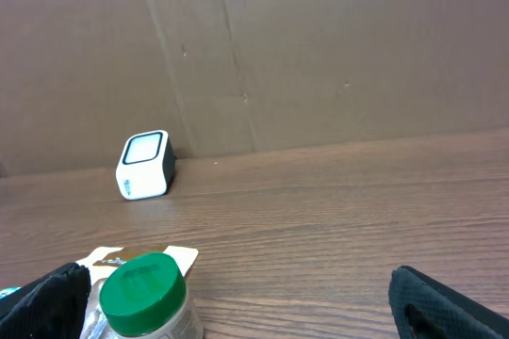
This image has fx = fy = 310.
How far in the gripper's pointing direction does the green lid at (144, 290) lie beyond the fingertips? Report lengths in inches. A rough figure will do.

4 in

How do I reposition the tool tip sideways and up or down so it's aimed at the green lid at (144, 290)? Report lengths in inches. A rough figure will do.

3 in left and 4 in down

